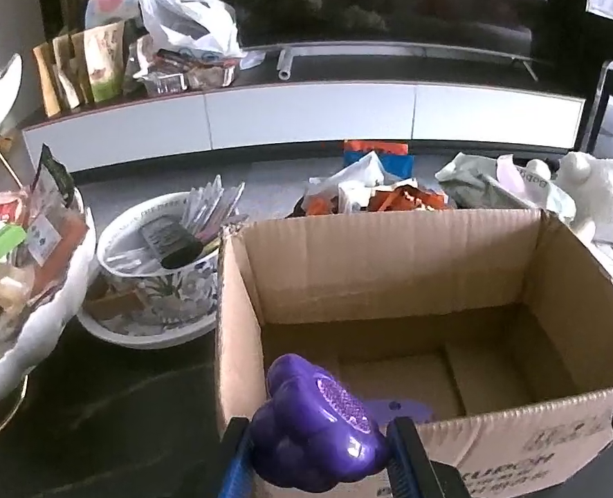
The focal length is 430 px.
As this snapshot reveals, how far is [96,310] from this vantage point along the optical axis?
1.242ft

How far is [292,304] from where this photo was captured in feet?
0.908

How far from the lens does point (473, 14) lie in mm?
1341

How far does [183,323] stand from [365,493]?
0.820 ft

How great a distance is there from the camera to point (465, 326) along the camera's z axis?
33.4 cm

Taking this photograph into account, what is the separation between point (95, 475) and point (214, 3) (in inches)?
54.33

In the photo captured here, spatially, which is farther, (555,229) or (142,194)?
(142,194)

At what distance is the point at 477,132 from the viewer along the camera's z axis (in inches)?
52.25

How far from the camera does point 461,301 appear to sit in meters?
0.285

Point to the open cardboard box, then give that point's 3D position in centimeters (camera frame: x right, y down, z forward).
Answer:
(582, 282), at (18.0, 1.5, 23.8)

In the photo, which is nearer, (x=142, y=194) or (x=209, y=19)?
(x=209, y=19)

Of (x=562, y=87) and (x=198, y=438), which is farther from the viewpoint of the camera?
(x=562, y=87)

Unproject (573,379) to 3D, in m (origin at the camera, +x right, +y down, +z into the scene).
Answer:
(0.184, 0.082, 0.240)

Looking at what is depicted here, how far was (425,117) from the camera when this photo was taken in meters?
1.298

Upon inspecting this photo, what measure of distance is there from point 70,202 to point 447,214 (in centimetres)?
33.3

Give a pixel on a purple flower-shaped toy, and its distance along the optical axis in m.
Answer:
(312,434), 0.088 m

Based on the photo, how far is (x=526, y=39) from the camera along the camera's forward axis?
138.5 centimetres

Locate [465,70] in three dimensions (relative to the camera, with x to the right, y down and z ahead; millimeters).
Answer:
(559, -666, 1375)

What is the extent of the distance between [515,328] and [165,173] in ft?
4.533
